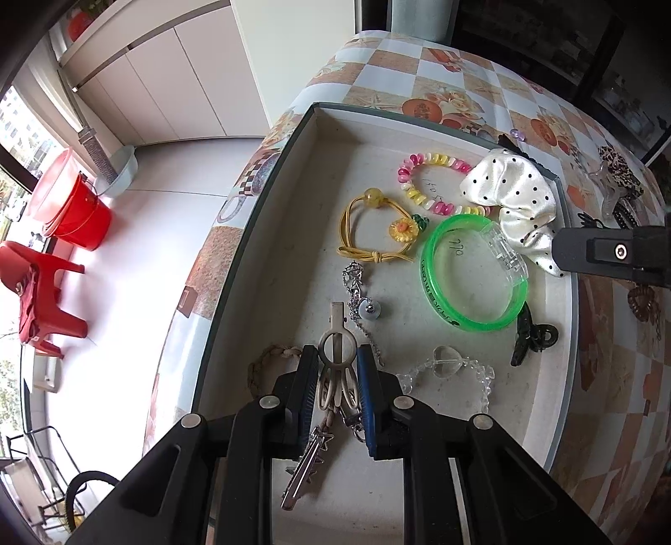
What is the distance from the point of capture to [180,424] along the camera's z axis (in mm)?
62

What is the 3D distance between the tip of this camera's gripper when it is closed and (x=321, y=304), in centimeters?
3.2

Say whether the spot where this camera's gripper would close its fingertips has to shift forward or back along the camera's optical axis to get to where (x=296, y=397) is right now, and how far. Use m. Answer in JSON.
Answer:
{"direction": "back", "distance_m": 0.047}

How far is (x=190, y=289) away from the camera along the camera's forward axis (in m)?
0.167

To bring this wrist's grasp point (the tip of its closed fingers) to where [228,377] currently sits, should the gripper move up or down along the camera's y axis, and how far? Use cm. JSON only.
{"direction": "down", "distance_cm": 1.8}

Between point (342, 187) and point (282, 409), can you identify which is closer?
point (282, 409)

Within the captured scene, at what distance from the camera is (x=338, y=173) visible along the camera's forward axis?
17.6 centimetres

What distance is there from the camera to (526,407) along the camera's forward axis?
0.128 m

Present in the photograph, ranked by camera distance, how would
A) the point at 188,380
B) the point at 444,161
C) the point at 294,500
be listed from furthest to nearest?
the point at 444,161
the point at 188,380
the point at 294,500

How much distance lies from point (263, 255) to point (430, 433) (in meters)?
0.132

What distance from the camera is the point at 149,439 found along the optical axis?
137mm

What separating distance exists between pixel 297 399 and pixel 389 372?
7.2 cm

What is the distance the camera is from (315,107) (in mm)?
160

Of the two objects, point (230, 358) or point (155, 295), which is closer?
point (230, 358)

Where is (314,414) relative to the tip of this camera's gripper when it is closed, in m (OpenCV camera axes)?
(-0.013, 0.037, 0.002)

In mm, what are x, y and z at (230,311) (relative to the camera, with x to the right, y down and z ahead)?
(-58, 14, 130)

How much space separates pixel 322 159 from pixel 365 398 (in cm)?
16.8

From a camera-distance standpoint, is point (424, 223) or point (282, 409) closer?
point (282, 409)

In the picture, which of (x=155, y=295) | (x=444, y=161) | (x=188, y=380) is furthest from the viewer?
(x=155, y=295)

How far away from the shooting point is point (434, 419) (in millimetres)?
68

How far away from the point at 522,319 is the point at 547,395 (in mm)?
58

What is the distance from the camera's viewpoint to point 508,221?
128 mm

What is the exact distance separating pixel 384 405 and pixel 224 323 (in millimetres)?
92

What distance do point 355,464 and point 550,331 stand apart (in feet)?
0.477

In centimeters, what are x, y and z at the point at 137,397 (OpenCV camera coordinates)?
(-74.5, 41.2, 67.6)

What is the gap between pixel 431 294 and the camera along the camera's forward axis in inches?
5.59

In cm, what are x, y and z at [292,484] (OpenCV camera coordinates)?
(-2.7, 11.4, 11.5)
